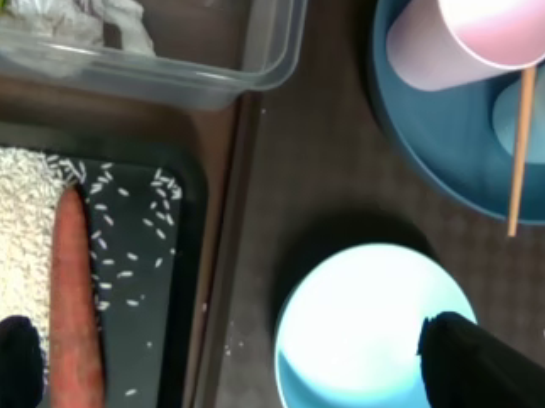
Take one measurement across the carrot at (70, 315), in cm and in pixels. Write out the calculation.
Physical span ≈ 2.4 cm
Endpoints: (49, 315), (95, 315)
Span in the image = 95 − 49 = 46 px
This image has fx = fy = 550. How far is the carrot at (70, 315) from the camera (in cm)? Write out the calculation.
Depth = focal length × physical span / span in the image = 550 × 2.4 / 46 = 28.7 cm
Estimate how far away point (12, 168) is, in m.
0.315
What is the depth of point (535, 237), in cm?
37.3
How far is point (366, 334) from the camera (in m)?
0.336
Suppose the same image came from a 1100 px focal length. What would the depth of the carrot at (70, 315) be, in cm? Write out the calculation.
Depth = focal length × physical span / span in the image = 1100 × 2.4 / 46 = 57.4 cm
